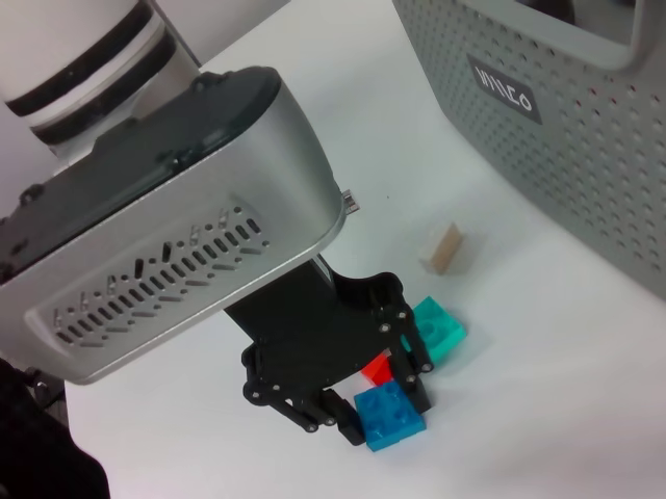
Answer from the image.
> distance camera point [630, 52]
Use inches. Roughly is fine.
7 inches
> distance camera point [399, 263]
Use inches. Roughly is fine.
16 inches
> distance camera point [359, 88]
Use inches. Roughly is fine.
22 inches
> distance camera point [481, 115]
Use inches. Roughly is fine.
14 inches
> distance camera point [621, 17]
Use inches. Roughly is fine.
17 inches
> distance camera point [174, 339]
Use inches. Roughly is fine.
18 inches
